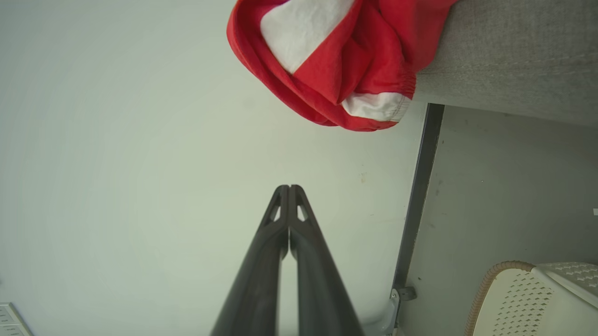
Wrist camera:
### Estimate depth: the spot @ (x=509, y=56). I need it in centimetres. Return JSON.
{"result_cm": 13.7}

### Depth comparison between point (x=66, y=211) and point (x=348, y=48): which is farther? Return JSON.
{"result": "point (x=66, y=211)"}

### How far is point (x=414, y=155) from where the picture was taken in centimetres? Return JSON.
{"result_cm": 64.4}

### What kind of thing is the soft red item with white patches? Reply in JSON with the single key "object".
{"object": "garment"}

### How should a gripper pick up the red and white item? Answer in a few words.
Pinch a fold and lift slowly

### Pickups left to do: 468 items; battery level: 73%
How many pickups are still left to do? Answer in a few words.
468 items

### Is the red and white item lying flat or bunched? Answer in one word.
Bunched

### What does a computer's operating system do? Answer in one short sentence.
It manages the hardware and lets programs run.

